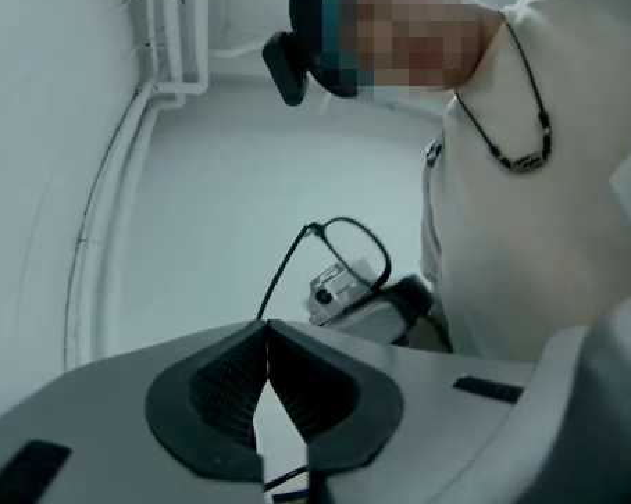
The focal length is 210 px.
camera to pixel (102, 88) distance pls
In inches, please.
Around 18.9 in

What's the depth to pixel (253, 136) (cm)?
Around 145.6 cm

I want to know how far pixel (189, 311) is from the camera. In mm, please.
Around 939 mm

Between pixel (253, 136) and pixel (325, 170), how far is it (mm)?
Around 643 mm

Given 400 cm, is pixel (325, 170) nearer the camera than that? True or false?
True

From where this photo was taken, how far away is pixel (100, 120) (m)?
Around 0.543 m

